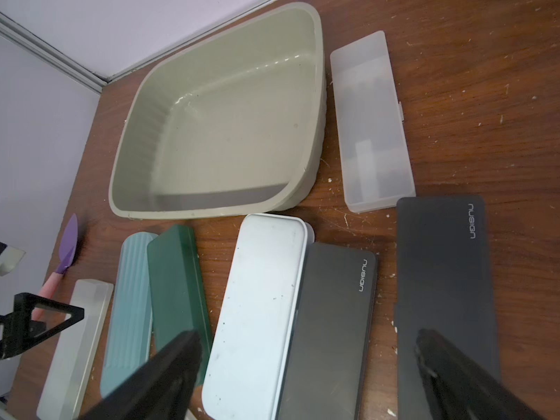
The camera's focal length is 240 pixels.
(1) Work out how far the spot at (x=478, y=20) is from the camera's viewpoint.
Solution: 25 cm
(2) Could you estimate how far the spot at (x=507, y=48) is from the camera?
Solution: 22 cm
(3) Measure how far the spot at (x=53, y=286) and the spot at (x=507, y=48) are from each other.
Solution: 81 cm
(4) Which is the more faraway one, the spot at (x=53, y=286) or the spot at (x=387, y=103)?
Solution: the spot at (x=53, y=286)
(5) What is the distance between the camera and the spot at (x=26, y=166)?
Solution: 59 cm
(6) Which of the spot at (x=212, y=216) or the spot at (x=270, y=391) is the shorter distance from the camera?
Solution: the spot at (x=270, y=391)
